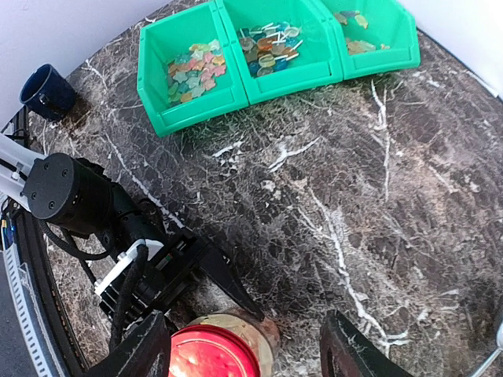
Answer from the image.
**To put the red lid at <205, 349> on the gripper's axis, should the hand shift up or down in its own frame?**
down

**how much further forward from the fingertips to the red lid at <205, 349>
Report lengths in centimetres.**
1.8

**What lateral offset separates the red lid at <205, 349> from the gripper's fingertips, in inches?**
left by 0.9

